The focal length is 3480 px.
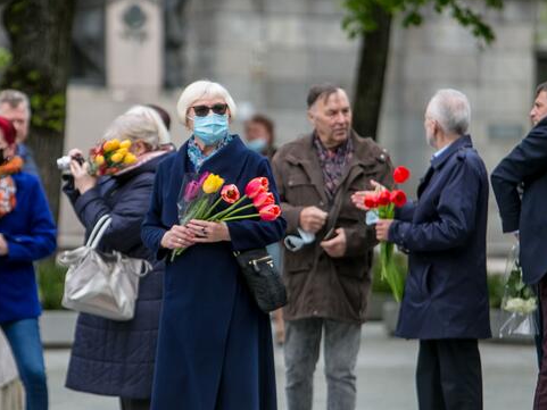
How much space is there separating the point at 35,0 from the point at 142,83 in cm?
2423

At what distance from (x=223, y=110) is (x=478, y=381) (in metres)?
2.63

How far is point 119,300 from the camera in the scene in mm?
18283

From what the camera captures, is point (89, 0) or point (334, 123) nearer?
point (334, 123)

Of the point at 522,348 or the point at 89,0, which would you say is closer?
the point at 522,348

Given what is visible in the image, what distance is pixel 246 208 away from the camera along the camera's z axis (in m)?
16.1

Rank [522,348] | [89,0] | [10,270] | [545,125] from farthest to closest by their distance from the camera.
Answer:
[89,0] → [522,348] → [10,270] → [545,125]

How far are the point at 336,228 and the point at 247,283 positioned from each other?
3.83m

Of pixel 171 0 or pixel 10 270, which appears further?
pixel 171 0

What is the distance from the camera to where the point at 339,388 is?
19.8m

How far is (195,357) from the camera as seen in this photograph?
16.1m

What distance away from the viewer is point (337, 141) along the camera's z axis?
66.3ft

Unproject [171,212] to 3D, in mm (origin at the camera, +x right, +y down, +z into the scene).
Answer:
(-485, 38, 16494)

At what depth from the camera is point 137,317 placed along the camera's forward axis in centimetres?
1847

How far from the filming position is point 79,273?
1845 centimetres

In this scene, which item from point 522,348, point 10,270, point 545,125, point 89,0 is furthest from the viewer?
point 89,0

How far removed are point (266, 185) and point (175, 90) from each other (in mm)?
42230

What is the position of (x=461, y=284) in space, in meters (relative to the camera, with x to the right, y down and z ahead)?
(0.97, 0.41, 18.08)

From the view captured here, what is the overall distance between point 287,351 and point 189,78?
1557 inches

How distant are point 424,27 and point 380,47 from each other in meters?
20.9

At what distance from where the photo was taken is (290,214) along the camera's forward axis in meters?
19.7

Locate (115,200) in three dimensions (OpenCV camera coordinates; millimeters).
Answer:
(-853, -25, 18770)

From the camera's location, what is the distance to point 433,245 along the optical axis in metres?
17.9
